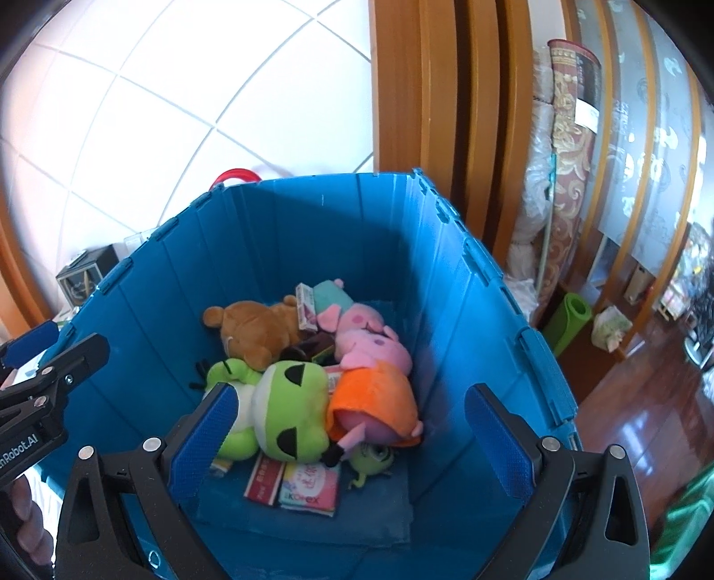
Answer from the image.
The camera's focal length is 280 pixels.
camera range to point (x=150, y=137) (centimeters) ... 49.6
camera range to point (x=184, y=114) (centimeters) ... 48.4
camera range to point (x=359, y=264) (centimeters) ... 56.4
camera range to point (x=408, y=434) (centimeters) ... 28.8
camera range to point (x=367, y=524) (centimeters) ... 26.7
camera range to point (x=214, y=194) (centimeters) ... 40.5
